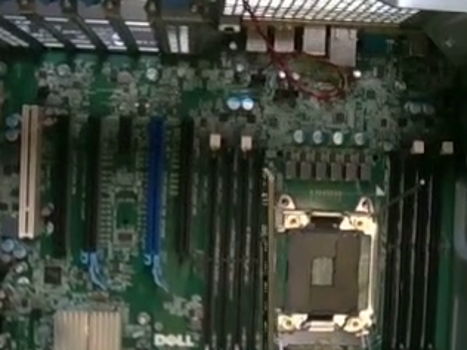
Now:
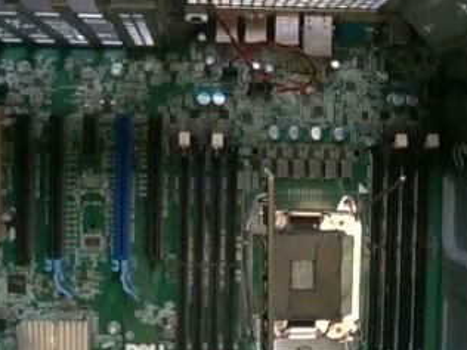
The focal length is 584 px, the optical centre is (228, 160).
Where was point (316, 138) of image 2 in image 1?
[338, 142]
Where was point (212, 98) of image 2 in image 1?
[241, 103]
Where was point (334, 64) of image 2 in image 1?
[356, 73]
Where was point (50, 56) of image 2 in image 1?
[89, 61]
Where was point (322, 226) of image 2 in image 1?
[342, 226]
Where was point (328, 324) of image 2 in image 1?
[346, 318]
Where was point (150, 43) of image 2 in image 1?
[185, 51]
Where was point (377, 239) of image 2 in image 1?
[393, 239]
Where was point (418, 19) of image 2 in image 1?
[439, 35]
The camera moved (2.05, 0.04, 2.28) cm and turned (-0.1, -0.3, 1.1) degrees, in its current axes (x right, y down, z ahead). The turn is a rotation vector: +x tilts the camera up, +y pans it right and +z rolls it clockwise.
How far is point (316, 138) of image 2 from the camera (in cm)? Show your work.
In image 1: (338, 142)
Lens distortion: small
Corrected for the turn = (338, 142) rotated by (0.1, 0.3, -1.1) degrees = (341, 139)
Shift in x = 341 − 316 = 25 px
Pixels from centre = 341 − 228 = 113 px
Depth = (focal length × move right − pixels from centre × move ahead) ÷ shift = (584 × 2.05 − 113 × 2.28) ÷ 25 = (1197.2 − 257.64) ÷ 25 = 939.56 ÷ 25 = 37.6 cm
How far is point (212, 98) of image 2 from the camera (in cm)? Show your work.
In image 1: (241, 103)
Lens distortion: small
Corrected for the turn = (241, 103) rotated by (0.1, 0.3, -1.1) degrees = (243, 102)
Shift in x = 243 − 212 = 31 px
Pixels from centre = 243 − 228 = 15 px
Depth = (focal length × move right − pixels from centre × move ahead) ÷ shift = (584 × 2.05 − 15 × 2.28) ÷ 31 = (1197.2 − 34.2) ÷ 31 = 1163 ÷ 31 = 37.5 cm
